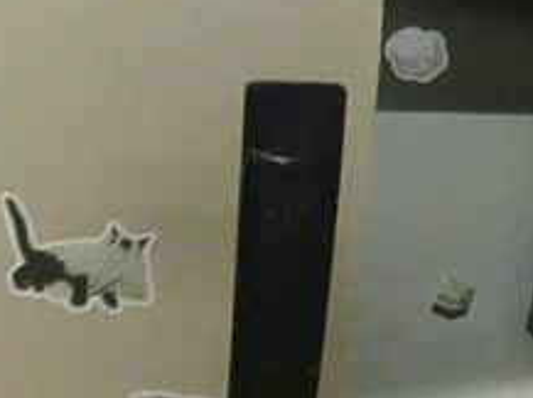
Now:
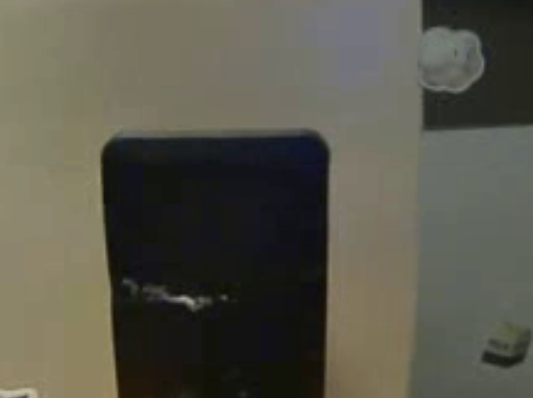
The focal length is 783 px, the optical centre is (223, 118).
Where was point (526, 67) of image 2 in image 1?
[483, 65]
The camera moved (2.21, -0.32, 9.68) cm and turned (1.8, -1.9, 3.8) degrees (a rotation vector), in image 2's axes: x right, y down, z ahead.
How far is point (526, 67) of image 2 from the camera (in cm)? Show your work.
Match in image 1: (483, 65)
Lens distortion: too large to triangulate
Estimated depth ≈ 45.4 cm
